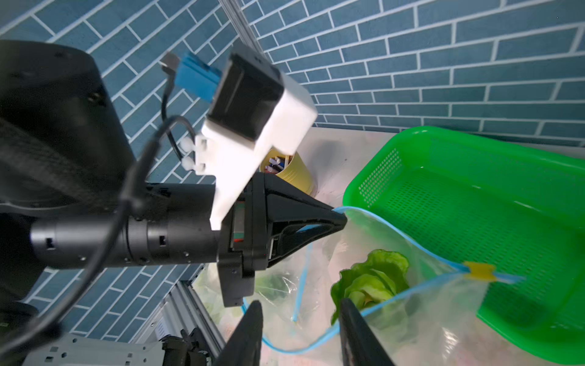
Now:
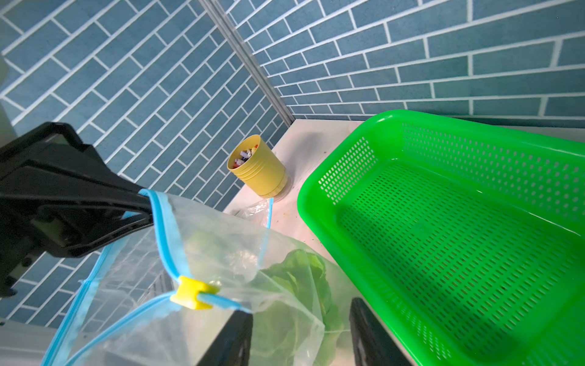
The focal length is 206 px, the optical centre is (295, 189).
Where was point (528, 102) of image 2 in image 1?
[528, 125]
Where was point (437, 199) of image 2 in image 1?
[462, 202]
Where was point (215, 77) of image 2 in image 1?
hidden
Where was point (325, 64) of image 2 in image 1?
[351, 80]
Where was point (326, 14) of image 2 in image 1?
[362, 39]
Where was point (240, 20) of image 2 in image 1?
[265, 33]
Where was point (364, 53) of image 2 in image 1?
[392, 75]
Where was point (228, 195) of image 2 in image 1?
hidden
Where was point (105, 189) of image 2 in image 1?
[314, 202]
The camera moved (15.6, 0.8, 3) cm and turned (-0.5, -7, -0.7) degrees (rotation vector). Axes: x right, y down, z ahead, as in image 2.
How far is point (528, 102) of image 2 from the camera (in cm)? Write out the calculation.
Same point in image 1: (528, 125)
Lens distortion: small
Without the rotation = (528, 125) rotated by (0.5, 7, 0.7) degrees = (597, 115)
Shift in x = 597 - 528 = 69 px
Pixels from centre = 597 - 295 = 302 px
Depth = (focal length × move right - pixels from centre × move ahead) / shift = (206 × 15.6 - 302 × 3) / 69 = (3213.6 - 906) / 69 = 2307.6 / 69 = 33.4 cm
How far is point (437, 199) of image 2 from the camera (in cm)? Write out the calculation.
Same point in image 1: (462, 202)
Lens distortion: small
Without the rotation = (462, 202) rotated by (0.5, 7, 0.7) degrees = (508, 204)
Shift in x = 508 - 437 = 71 px
Pixels from centre = 508 - 295 = 213 px
Depth = (focal length × move right - pixels from centre × move ahead) / shift = (206 × 15.6 - 213 × 3) / 71 = (3213.6 - 639) / 71 = 2574.6 / 71 = 36.3 cm
